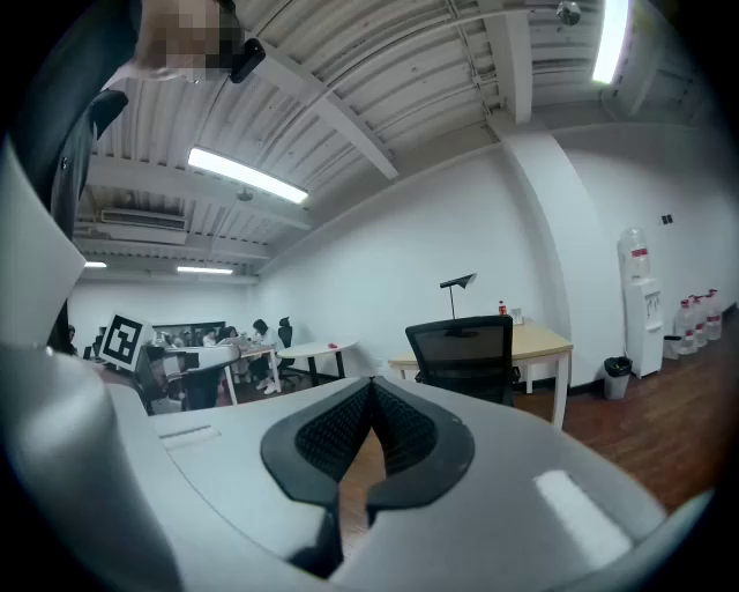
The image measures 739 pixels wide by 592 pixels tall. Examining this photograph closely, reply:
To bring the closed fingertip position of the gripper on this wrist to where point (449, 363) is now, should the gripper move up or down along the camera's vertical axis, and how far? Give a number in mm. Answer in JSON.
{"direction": "down", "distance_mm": 319}

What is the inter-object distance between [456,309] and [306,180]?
259.6 cm

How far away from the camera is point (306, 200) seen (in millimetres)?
2621

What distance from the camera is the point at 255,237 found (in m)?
3.308

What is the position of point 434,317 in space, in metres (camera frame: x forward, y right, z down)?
(1.909, 0.697, 0.300)

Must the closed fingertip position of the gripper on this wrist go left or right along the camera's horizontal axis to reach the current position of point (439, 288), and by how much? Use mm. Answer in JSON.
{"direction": "right", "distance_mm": 743}

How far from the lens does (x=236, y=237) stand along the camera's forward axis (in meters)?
3.074

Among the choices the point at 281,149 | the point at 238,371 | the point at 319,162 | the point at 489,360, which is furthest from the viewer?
the point at 238,371

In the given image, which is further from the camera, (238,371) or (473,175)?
(238,371)

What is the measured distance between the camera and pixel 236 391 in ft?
7.511

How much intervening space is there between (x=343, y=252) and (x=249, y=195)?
1.476 metres

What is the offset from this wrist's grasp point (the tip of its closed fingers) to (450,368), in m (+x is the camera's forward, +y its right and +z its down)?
(0.714, 0.410, 0.349)

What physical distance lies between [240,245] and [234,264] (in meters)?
1.587

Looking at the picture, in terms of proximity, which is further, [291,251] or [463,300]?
[291,251]

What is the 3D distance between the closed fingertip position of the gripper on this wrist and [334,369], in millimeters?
3007

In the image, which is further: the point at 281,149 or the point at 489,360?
the point at 281,149

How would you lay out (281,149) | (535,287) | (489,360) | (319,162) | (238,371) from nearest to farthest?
(489,360)
(535,287)
(281,149)
(319,162)
(238,371)

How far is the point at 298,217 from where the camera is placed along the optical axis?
8.978 feet

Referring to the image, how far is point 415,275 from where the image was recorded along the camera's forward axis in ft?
6.644

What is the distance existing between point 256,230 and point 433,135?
137.70 inches

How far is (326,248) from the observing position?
2.823 metres

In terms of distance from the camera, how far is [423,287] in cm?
197.7

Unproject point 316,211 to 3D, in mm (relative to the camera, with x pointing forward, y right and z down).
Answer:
(2831, -994, -1409)

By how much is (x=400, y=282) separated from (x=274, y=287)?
10.533 feet

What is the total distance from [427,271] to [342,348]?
50.40 inches

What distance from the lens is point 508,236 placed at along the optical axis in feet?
4.795

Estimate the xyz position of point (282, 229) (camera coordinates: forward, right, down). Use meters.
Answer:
(3.299, -1.909, -1.289)
